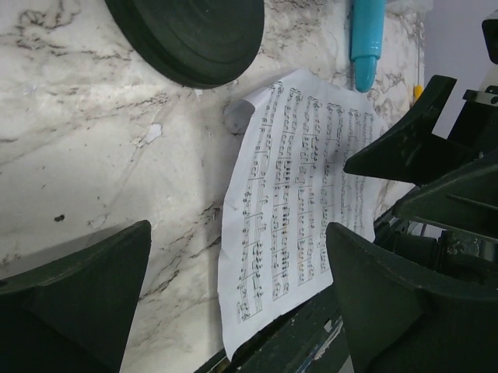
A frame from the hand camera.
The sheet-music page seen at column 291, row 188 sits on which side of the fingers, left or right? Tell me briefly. Right, no doubt.
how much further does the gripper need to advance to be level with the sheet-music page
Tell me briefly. 9.4 cm more.
